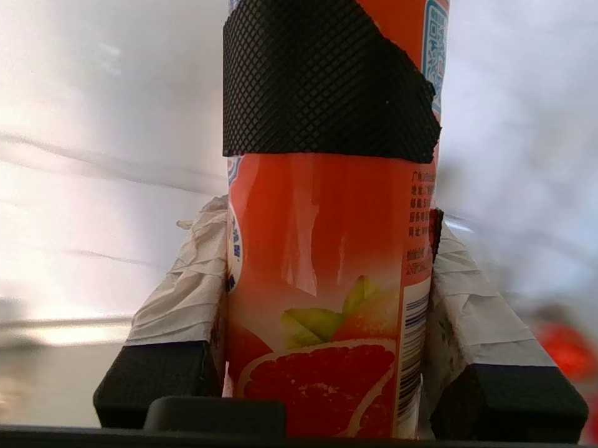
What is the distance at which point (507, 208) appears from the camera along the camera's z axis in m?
0.518

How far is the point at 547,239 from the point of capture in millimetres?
572

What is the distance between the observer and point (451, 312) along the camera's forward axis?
0.314 feet

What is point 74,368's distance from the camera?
0.524 meters

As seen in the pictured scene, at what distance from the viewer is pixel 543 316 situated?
67.1cm

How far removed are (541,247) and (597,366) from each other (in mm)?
214

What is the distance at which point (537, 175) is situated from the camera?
49.3cm

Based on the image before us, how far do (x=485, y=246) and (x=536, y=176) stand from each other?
4.43 inches

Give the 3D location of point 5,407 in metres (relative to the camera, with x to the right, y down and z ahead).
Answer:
(-0.366, 0.230, 0.478)

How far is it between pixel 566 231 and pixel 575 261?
0.078 m

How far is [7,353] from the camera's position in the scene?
52.3 centimetres

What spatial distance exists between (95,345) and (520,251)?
24.17 inches

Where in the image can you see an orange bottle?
(326, 298)

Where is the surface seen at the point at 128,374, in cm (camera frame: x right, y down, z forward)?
(-3.3, 2.9, 7.5)

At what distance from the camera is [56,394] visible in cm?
49.5
